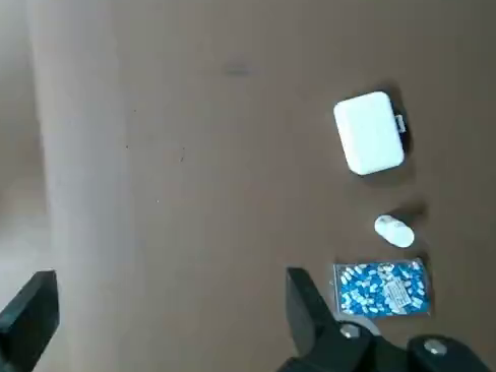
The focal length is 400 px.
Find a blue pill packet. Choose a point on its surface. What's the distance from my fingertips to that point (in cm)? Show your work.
Where the fingertips would meet: at (174, 272), depth ≈ 15.6 cm
Blue pill packet: at (376, 290), depth ≈ 57.6 cm
Ahead = object depth - fingertip depth = 57.6 - 15.6 = 42.0 cm
Right of the fingertips ≈ 27.4 cm
Down from the fingertips ≈ 17.5 cm
Straight-line distance = sqrt(ahead^2 + right^2 + down^2) = sqrt(42.0^2 + 27.4^2 + 17.5^2) = 53.1 cm
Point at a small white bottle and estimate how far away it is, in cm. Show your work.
Position in the image: (388, 227)
Opposite edges: (376, 220), (413, 242)
Apparent span = sqrt((413 - 376)^2 + (242 - 220)^2) = 43 px
Actual span ≈ 5.8 cm
Depth = focal length * actual span / apparent span = 400 * 5.8 / 43 = 54.0 cm
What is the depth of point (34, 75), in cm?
59.7
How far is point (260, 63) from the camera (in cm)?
58.3
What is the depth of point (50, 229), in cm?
60.4
